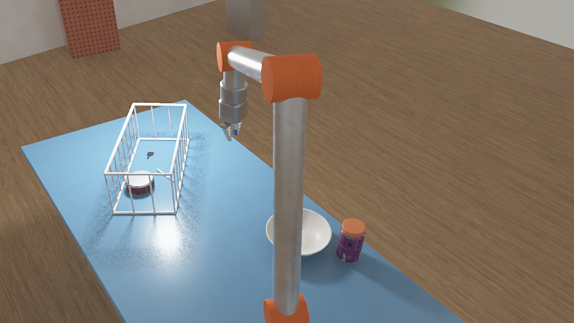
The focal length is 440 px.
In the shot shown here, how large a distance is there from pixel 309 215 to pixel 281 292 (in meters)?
0.493

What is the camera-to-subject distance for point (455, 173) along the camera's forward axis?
258.3 centimetres

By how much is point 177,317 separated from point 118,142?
0.565 meters

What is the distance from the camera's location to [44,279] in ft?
5.866

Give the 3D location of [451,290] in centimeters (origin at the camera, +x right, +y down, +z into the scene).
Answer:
(70.8, 55.4, 188.4)

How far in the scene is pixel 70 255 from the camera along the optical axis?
1898 mm

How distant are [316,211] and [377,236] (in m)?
0.880

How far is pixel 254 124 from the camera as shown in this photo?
288.5cm

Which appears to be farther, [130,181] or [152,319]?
[130,181]

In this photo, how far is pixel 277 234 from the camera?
0.739 metres

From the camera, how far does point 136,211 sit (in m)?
1.270

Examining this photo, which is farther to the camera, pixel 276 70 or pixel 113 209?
pixel 113 209

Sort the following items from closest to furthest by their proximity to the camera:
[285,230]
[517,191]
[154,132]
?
[285,230], [154,132], [517,191]

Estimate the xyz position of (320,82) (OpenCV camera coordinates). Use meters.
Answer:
(0.047, -0.111, 0.618)

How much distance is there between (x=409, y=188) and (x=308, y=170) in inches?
22.52

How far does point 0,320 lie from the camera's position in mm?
1630

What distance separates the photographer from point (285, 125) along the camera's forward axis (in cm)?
64.4
